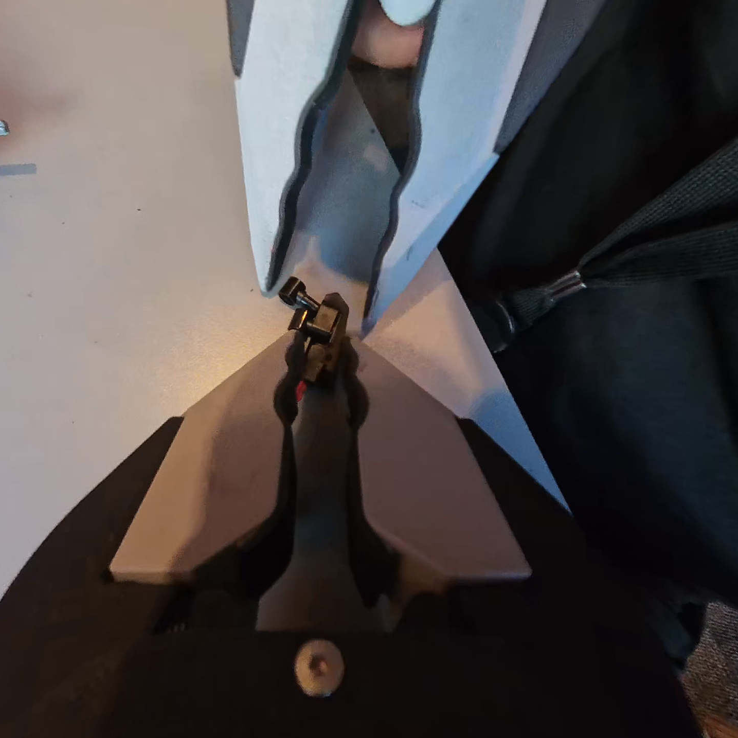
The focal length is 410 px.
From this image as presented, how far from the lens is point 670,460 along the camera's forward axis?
0.162m

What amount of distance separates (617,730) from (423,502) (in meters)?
0.037

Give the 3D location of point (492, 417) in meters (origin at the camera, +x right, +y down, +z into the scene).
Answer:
(0.045, 0.019, 0.163)

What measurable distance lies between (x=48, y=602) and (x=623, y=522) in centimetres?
20.9

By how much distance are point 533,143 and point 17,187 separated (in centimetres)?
20.8

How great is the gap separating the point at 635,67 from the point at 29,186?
0.224 metres

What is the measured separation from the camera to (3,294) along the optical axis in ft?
0.432

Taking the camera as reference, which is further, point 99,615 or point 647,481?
point 647,481

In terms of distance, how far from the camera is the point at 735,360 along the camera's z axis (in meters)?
0.143

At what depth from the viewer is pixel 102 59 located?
0.539 feet

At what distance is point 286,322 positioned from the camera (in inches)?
6.07

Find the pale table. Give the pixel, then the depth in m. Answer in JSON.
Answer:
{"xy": [54, 366], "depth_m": 0.130}

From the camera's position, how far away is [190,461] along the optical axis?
79 millimetres

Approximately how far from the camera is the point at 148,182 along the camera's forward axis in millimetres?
155

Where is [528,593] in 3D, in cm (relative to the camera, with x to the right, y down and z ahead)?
(2.3, 3.3, 6.4)

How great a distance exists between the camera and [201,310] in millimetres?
147

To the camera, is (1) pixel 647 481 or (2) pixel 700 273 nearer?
(2) pixel 700 273
